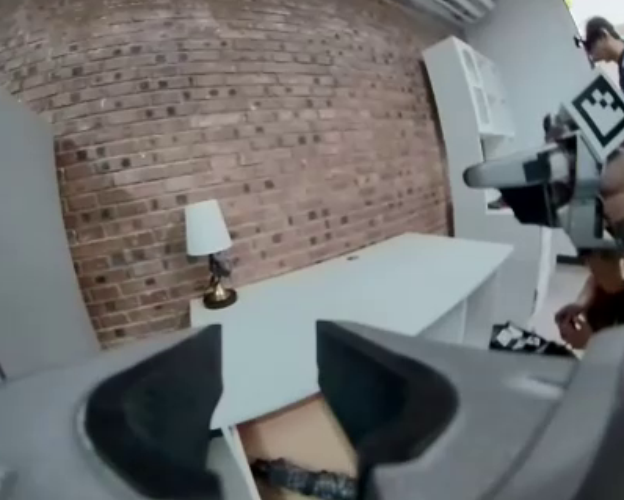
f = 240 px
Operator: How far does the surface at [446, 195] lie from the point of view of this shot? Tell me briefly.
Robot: Estimated at 160.3cm.
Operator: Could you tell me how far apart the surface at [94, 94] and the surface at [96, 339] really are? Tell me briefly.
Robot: ~91.7cm
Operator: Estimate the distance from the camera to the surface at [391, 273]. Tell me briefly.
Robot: Depth: 89.9cm.
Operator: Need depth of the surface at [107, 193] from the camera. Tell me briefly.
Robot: Around 61.9cm.
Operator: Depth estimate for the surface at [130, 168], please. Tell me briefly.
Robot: 64.4cm, roughly.
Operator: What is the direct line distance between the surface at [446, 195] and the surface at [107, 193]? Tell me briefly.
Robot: About 194.6cm.
